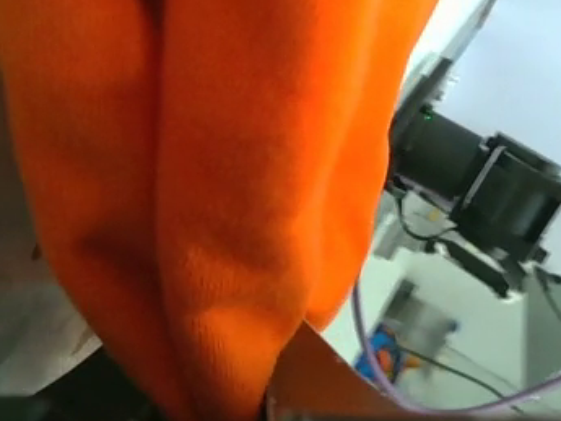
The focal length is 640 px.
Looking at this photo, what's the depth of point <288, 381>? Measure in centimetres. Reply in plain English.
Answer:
The camera's distance to point <288, 381> comes out to 8.2 cm.
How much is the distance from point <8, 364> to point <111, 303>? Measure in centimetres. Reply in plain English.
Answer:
The distance from point <8, 364> to point <111, 303> is 6.5 cm.
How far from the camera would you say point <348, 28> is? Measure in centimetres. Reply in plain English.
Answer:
The camera depth at point <348, 28> is 6.9 cm.
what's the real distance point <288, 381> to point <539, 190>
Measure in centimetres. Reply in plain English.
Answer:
Measured in 3D, the distance from point <288, 381> to point <539, 190> is 45.1 cm.
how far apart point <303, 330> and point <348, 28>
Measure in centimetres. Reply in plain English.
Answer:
Straight-line distance, point <303, 330> to point <348, 28>: 4.8 cm.
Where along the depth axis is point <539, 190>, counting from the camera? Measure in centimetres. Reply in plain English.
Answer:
The camera sees point <539, 190> at a depth of 48.6 cm.
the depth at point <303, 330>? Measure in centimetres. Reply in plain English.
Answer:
Seen from the camera, point <303, 330> lies at a depth of 9.7 cm.
